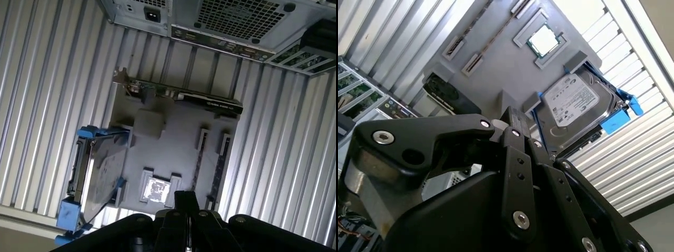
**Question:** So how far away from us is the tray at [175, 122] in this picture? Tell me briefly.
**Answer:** Roughly 14.1 in from the viewpoint.

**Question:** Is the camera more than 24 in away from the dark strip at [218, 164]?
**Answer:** no

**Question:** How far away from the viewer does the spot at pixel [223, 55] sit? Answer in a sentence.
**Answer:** That's 14.4 in.

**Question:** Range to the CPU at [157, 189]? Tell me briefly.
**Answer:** Somewhere near 13.7 in.

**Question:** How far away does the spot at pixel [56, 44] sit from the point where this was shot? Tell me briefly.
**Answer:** About 14.4 in from the camera.

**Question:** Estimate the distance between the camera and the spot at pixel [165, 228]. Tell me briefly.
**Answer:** Depth: 3.6 in.

